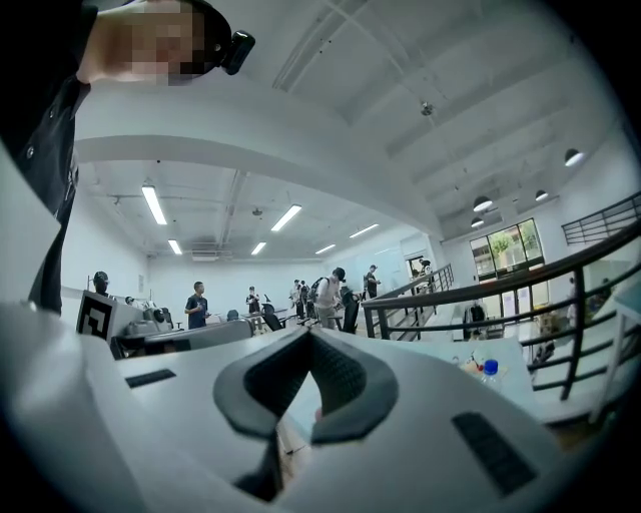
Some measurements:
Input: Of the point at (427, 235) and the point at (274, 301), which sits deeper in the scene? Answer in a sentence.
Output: I think the point at (274, 301).
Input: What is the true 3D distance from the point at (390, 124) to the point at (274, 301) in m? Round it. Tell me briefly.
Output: About 6.5 meters, straight-line.
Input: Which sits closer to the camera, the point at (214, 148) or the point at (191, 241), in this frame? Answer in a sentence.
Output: Pretty sure it's the point at (214, 148).
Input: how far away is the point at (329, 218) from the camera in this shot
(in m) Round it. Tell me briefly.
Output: 5.1 meters from the camera.
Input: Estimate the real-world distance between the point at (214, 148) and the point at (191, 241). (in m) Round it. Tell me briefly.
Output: About 5.5 meters apart.
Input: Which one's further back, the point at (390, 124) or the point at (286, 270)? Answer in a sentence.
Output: The farther one is the point at (286, 270).
